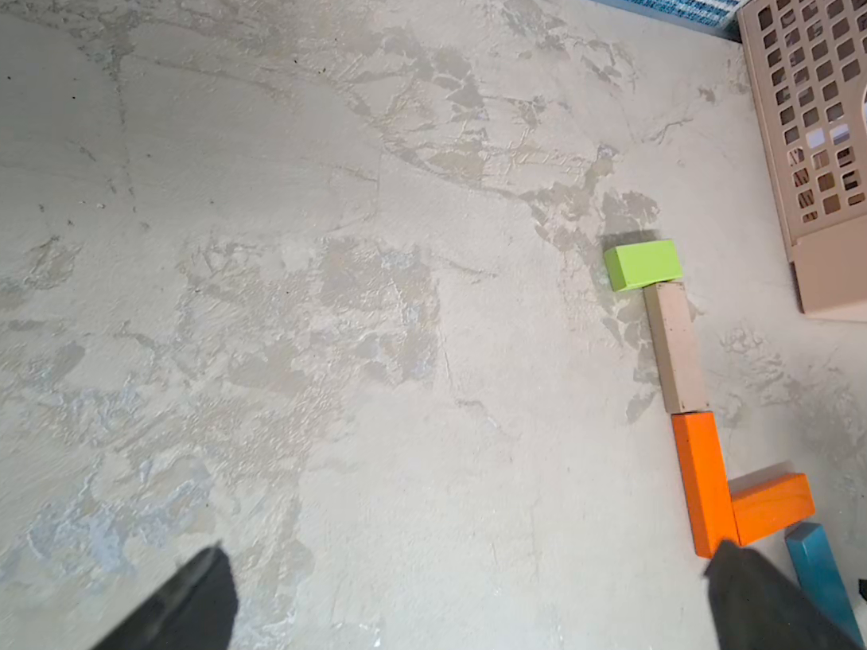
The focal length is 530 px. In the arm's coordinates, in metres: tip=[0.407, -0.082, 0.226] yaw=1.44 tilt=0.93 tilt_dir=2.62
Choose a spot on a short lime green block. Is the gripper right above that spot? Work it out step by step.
Short lime green block: at (639, 263)
Spot straight below the gripper: (307, 521)
Error right in the image: about 0.212 m
Error up in the image: about 0.159 m
Image right, in the arm's axes = (cos(yaw), sin(yaw)) = (cos(1.44), sin(1.44)) = (0.130, 0.991)
Image up, in the arm's axes = (-sin(yaw), cos(yaw)) = (-0.991, 0.130)
Move = error right * image right + error up * image up = 0.212 * (0.130, 0.991) + 0.159 * (-0.991, 0.130) = (-0.130, 0.231) m
Goal = tip + move = (0.407, -0.082) + (-0.130, 0.231) = (0.277, 0.149) m
Distance to move = sqrt((-0.130)^2 + 0.231^2) = 0.265 m
Lined up (within 0.02 m)? 0.265 >= 0.02, so no
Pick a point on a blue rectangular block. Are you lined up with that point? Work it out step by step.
Blue rectangular block: at (809, 549)
Spot straight below the gripper: (307, 521)
Error right in the image: about 0.370 m
Error up in the image: about -0.026 m
Image right, in the arm's axes = (cos(yaw), sin(yaw)) = (cos(1.44), sin(1.44)) = (0.130, 0.991)
Image up, in the arm's axes = (-sin(yaw), cos(yaw)) = (-0.991, 0.130)
Move = error right * image right + error up * image up = 0.370 * (0.130, 0.991) + (-0.026) * (-0.991, 0.130) = (0.074, 0.363) m
Goal = tip + move = (0.407, -0.082) + (0.074, 0.363) = (0.481, 0.281) m
Distance to move = sqrt(0.074^2 + 0.363^2) = 0.370 m
Lined up (within 0.02 m)? 0.370 >= 0.02, so no
